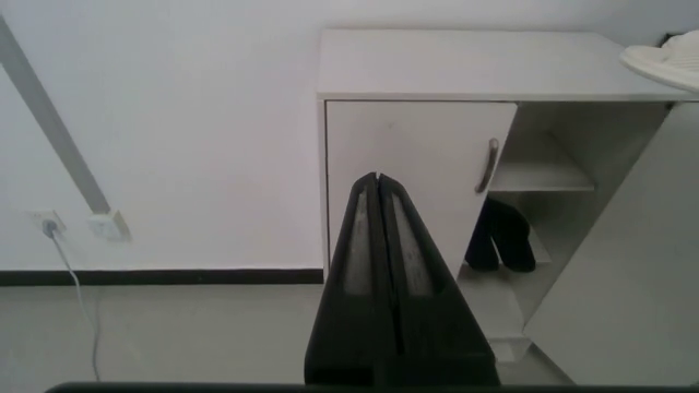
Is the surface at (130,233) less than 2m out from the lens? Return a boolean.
true
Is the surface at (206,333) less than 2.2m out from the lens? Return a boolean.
true
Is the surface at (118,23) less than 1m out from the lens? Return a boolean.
true
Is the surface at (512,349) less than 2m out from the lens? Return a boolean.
true
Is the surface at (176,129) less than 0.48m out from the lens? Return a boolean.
false
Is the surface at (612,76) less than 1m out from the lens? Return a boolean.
true
